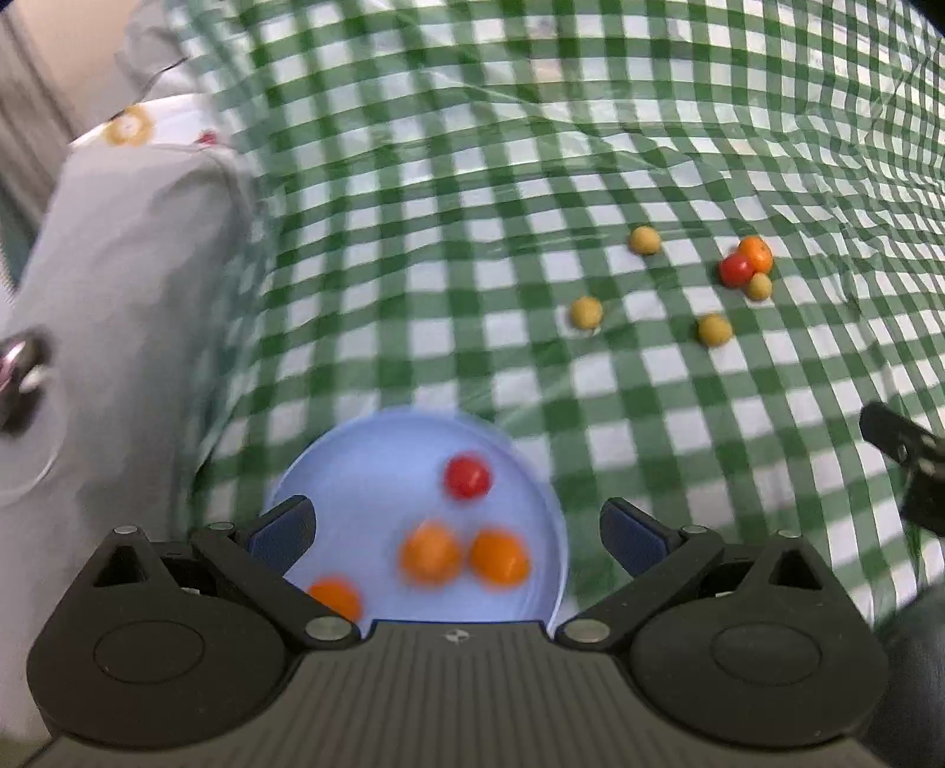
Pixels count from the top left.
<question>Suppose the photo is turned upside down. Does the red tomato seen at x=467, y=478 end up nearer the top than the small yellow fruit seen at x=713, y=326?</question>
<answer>Yes.</answer>
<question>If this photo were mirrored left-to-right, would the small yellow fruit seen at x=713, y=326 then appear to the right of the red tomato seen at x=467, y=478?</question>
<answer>No.</answer>
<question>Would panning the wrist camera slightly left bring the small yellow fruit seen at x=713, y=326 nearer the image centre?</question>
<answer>No.</answer>
